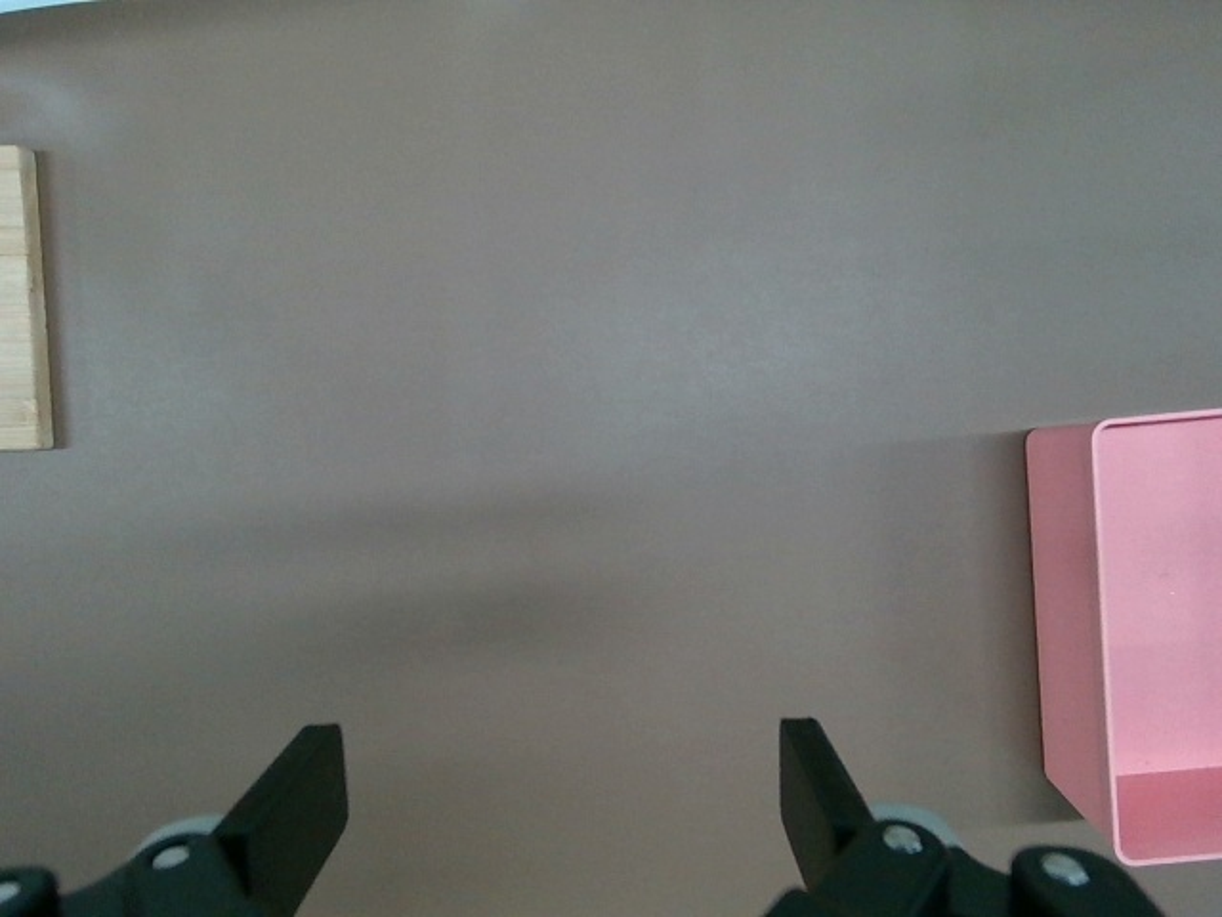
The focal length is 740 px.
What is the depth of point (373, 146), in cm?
58.8
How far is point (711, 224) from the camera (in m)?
0.591
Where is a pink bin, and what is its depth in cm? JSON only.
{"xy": [1127, 491], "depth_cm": 60.1}
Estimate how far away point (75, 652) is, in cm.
61.4
